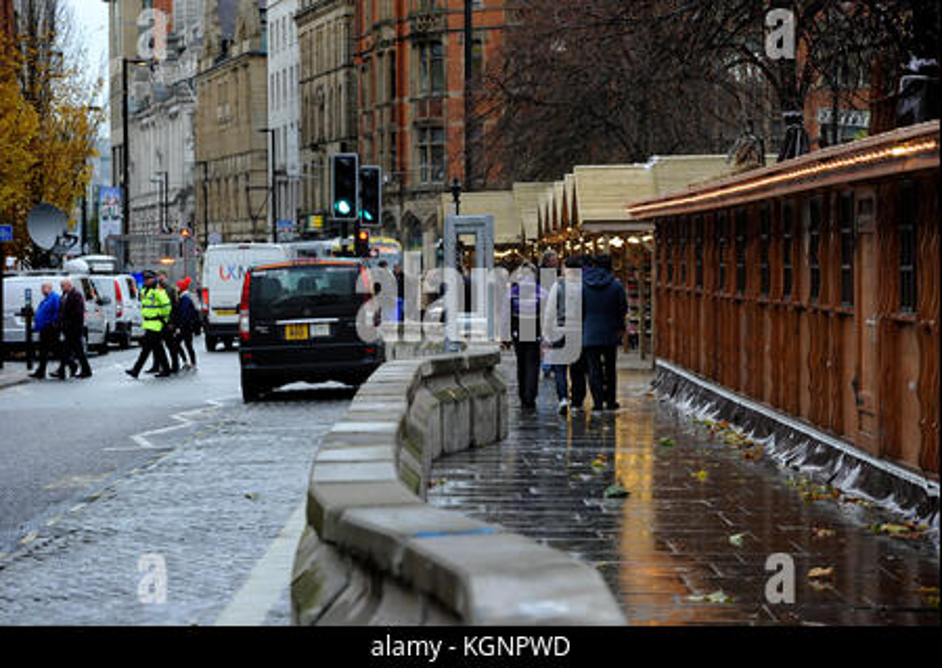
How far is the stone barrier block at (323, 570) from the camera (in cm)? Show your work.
Endpoints: (311, 528), (296, 625)
Real span ≈ 32.9 cm
Apparent span = √((311 − 296)² + (625 − 528)²) = 98 px
Focal length ≈ 1930 px
Depth = focal length × real span / apparent span = 1930 × 32.9 / 98 = 647.9 cm
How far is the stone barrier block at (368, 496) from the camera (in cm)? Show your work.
Endpoints: (306, 505), (424, 504)
Real span ≈ 39.1 cm
Apparent span = √((424 − 306)² + (505 − 504)²) = 118 px
Depth = focal length × real span / apparent span = 1930 × 39.1 / 118 = 639.5 cm
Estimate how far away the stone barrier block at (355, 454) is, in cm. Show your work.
Endpoints: (315, 456), (394, 452)
Real span ≈ 31.8 cm
Apparent span = √((394 − 315)² + (456 − 452)²) = 79 px
Depth = focal length × real span / apparent span = 1930 × 31.8 / 79 = 776.9 cm
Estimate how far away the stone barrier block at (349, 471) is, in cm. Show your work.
Endpoints: (311, 473), (396, 471)
Real span ≈ 31.5 cm
Apparent span = √((396 − 311)² + (473 − 471)²) = 85 px
Depth = focal length × real span / apparent span = 1930 × 31.5 / 85 = 715.2 cm
